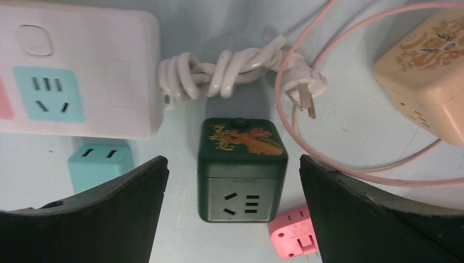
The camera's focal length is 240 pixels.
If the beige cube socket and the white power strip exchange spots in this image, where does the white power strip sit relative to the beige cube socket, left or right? right
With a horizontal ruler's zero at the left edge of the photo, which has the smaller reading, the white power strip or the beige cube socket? the white power strip
